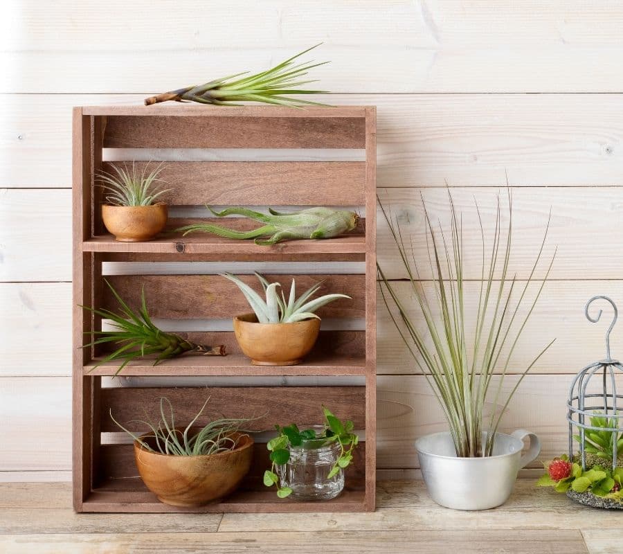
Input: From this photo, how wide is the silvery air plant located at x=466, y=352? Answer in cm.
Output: 16.7 cm
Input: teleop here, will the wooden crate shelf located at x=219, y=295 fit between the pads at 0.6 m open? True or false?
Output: true
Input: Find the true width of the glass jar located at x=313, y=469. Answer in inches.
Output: That'd be about 2.9 in.
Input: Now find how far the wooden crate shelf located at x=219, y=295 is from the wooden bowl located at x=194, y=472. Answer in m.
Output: Close to 0.227 m.
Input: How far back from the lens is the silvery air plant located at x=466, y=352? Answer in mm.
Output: I'd say 1298 mm.
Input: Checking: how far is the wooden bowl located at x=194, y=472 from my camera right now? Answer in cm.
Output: About 115.9 cm.
